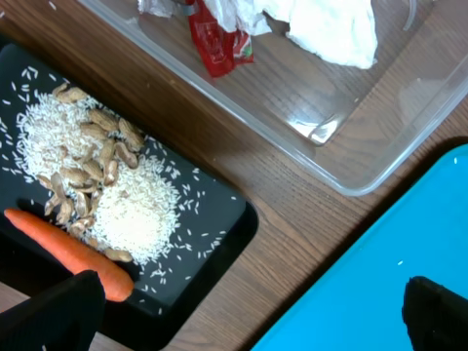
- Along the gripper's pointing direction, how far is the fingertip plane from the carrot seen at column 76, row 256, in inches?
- 6.2 inches
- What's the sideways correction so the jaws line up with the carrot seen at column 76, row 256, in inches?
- Left by 6.5 inches
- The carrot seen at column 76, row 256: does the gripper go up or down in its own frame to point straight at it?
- Down
